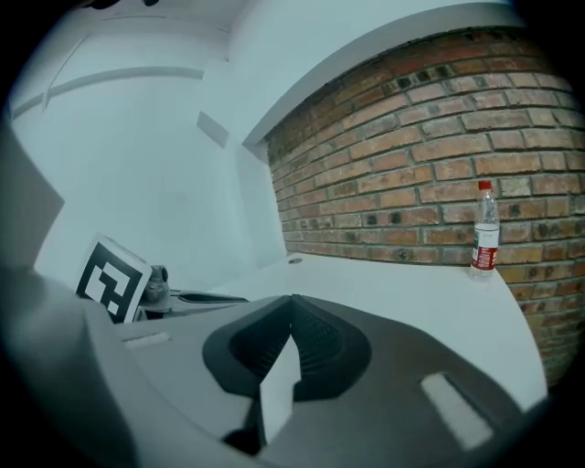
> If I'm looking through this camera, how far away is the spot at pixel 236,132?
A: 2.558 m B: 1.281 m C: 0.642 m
C
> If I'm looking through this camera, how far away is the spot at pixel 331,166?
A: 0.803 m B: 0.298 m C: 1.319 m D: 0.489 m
D
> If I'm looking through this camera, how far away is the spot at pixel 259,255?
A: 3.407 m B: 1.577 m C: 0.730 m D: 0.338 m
C
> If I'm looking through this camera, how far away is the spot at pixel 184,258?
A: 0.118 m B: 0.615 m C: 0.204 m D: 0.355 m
B
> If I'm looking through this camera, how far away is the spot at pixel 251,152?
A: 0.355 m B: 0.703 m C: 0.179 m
B
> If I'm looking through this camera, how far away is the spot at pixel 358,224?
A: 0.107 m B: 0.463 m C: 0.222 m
B
